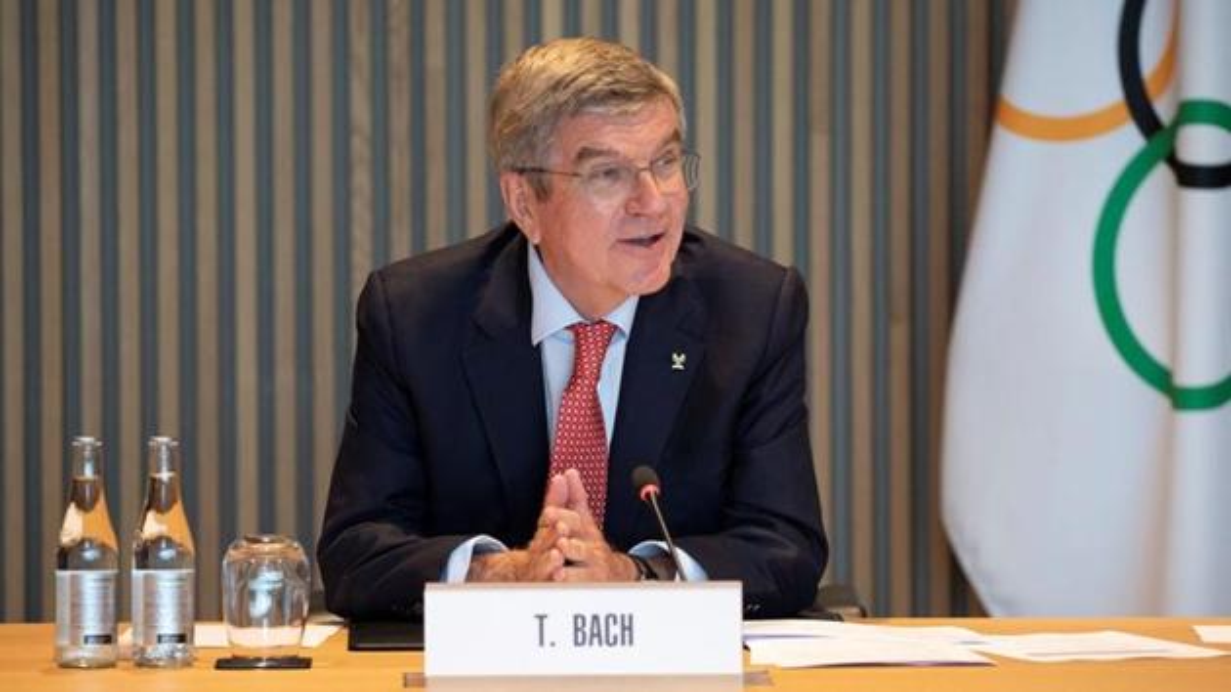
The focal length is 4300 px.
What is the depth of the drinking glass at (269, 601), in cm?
505.9
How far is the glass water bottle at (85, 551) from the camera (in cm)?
500.8
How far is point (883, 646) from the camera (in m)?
5.309
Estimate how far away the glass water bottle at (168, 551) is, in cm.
498.8
